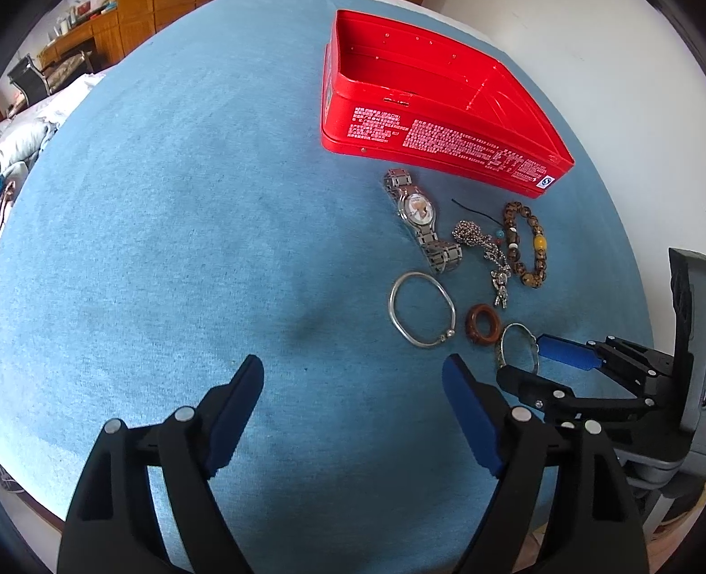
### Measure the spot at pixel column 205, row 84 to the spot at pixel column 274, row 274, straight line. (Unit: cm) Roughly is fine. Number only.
24

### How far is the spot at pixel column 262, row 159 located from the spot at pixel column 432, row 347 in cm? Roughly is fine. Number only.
17

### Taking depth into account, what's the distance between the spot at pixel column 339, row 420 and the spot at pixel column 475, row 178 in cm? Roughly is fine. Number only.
23

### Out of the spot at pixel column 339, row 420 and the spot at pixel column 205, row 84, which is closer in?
spot at pixel column 339, row 420

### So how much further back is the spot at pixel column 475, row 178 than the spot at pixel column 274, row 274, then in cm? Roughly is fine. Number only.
7

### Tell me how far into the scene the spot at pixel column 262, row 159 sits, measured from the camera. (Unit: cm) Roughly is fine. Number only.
18

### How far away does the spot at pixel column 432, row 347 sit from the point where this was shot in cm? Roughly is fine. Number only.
16

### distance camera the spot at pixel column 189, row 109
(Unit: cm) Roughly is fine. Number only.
19

